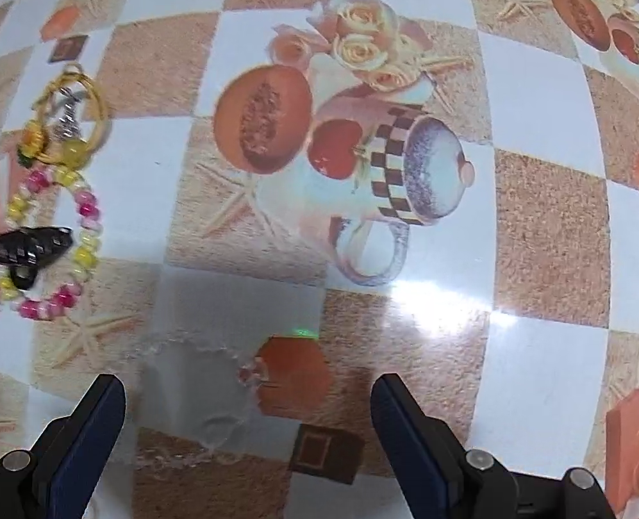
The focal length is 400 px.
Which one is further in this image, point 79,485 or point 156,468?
point 156,468

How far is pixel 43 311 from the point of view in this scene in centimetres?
14.7

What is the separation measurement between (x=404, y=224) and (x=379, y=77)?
0.07m

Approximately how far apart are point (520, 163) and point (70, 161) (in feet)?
0.67

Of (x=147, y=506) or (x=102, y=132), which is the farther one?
(x=102, y=132)

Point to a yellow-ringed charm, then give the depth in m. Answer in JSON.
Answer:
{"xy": [67, 116], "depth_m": 0.163}

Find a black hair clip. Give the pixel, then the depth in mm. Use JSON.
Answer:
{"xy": [25, 248], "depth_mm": 137}

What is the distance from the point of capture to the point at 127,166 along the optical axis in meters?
0.16

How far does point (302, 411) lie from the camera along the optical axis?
0.14 meters

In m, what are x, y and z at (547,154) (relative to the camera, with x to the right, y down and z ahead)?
(0.103, -0.046, 0.149)

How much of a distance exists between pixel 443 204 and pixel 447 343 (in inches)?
2.06

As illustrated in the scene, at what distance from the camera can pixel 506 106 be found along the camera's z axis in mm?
153

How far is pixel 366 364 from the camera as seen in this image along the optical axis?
138mm

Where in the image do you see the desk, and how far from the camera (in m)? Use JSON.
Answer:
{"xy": [418, 289], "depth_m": 0.142}

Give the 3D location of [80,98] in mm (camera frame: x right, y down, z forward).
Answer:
(-120, -87, 165)

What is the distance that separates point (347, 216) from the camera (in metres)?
0.15

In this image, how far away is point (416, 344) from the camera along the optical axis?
0.455ft

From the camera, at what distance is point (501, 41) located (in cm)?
15.9

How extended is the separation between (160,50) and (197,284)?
0.12 meters
